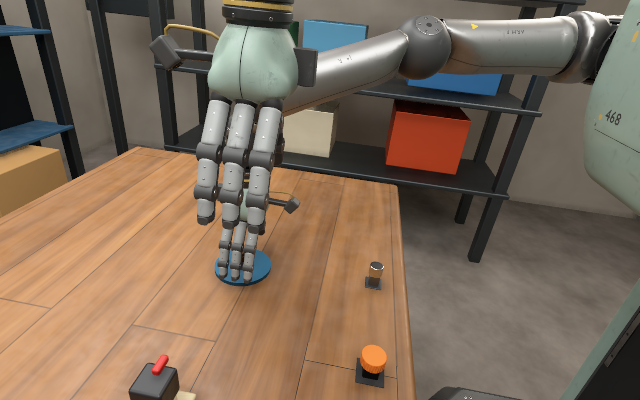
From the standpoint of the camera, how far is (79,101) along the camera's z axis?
2.722 metres

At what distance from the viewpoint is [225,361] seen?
51.9 cm

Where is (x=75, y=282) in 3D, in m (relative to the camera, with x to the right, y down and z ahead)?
(-0.435, 0.147, 0.629)

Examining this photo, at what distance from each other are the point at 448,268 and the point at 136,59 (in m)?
2.734

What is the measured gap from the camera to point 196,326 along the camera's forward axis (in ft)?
1.868

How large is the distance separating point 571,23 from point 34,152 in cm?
216.1

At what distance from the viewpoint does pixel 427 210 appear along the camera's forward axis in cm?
253.1

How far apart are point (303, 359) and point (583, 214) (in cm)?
299.2

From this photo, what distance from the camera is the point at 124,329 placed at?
0.551 m

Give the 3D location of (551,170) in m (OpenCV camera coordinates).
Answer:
(1.744, -0.222, 2.660)

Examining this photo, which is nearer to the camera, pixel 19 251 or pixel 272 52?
pixel 272 52

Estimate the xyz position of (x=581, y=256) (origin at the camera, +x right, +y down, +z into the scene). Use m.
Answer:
(1.619, 0.350, 2.186)

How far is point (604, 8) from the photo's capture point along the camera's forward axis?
216.6cm

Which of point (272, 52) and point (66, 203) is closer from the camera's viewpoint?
point (272, 52)

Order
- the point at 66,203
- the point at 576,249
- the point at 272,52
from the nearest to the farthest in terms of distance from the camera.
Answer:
the point at 272,52 < the point at 66,203 < the point at 576,249

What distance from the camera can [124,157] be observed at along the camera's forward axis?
1.117 m

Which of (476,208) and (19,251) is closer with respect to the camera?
(19,251)

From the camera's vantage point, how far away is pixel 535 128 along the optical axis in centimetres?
254.2

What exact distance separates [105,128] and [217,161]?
3.307 meters

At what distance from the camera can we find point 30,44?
2268mm

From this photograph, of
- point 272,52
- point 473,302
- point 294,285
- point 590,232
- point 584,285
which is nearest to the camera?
point 272,52

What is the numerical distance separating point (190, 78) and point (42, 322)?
2565 millimetres

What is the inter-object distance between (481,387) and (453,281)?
607mm
